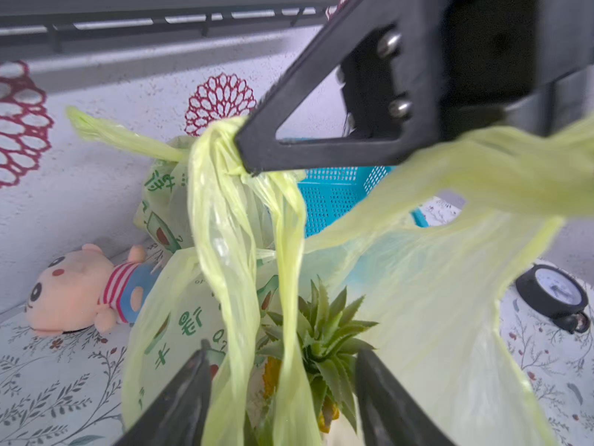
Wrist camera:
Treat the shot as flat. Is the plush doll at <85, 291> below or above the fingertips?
Above
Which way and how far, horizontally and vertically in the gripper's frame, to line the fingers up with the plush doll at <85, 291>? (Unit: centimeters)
Left 27.6 cm / down 14.5 cm
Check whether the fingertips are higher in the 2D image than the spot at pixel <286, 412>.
Yes
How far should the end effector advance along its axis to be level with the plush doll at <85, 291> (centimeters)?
19.9 cm
